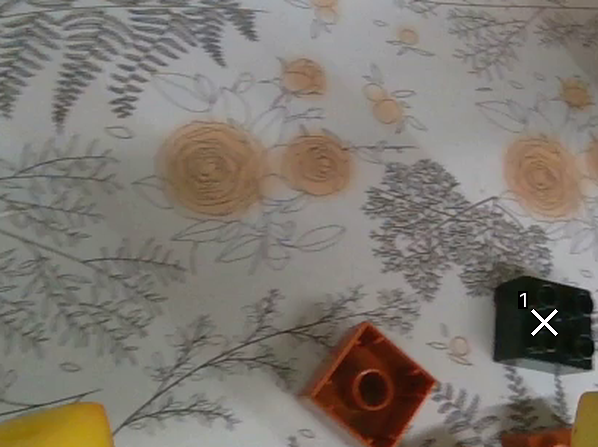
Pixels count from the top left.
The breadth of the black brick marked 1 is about 3.6cm.
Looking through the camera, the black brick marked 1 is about 21.1cm away.
